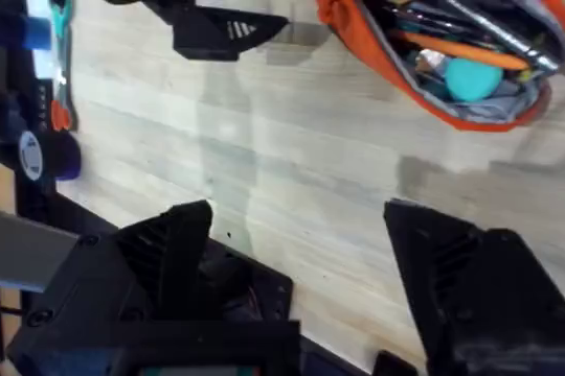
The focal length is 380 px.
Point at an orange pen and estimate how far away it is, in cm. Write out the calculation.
Location: (457, 48)
Edges: (402, 36), (527, 66)
Apparent span = √((527 − 402)² + (66 − 36)²) = 129 px
Real span ≈ 10.0 cm
Depth = focal length × real span ÷ apparent span = 380 × 10.0 ÷ 129 = 29.5 cm
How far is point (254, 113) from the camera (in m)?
0.493
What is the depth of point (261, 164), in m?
0.501
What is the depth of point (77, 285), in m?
0.119
